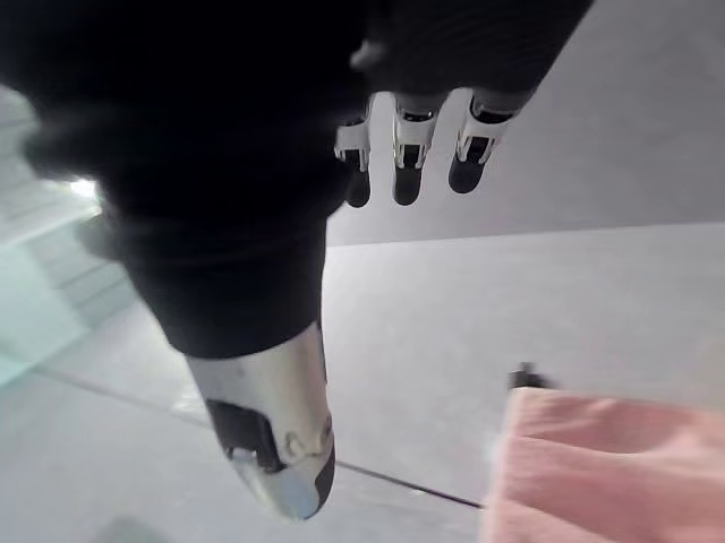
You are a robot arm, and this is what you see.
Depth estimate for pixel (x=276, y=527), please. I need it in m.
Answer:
0.543 meters
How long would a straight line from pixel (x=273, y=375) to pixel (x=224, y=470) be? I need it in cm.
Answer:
73.7 centimeters
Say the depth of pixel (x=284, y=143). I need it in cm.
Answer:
5.1 centimeters
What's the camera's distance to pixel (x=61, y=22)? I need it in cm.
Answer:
3.6 centimeters
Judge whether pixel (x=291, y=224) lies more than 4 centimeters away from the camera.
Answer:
yep
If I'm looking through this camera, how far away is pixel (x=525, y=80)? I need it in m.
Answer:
0.070 meters
